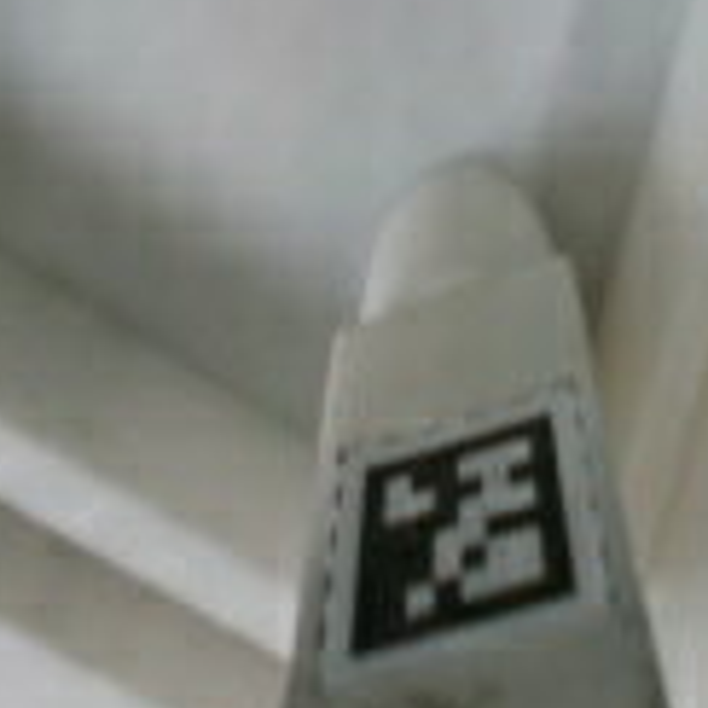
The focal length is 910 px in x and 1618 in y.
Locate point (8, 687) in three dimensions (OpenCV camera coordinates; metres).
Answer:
(-0.050, 0.028, 0.140)

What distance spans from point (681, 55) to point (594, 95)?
13 millimetres

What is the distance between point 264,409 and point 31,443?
0.124ft

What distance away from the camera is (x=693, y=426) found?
121 millimetres

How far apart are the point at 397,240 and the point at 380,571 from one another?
56 mm

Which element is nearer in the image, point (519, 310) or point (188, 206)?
point (519, 310)

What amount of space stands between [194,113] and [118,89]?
12 mm

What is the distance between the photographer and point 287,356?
0.504 ft

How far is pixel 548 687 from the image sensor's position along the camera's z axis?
0.072 metres

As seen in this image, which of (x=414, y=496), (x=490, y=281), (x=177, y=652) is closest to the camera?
(x=414, y=496)

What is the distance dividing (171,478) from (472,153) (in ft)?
0.177

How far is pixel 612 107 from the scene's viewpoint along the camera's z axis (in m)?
0.139

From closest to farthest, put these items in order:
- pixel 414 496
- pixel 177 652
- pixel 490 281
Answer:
pixel 414 496 → pixel 490 281 → pixel 177 652

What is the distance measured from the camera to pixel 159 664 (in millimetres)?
138

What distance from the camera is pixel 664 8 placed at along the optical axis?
135mm

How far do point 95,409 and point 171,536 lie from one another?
1.7 cm

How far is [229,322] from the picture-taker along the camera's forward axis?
0.502 ft

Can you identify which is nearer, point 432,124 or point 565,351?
point 565,351

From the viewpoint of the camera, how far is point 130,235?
0.151m

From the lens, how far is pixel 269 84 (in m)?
0.143

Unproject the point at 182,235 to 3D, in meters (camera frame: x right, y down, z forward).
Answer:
(-0.027, -0.011, 0.150)

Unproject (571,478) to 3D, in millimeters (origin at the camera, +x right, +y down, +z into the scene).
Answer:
(21, 7, 89)

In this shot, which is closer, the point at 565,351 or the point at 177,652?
the point at 565,351
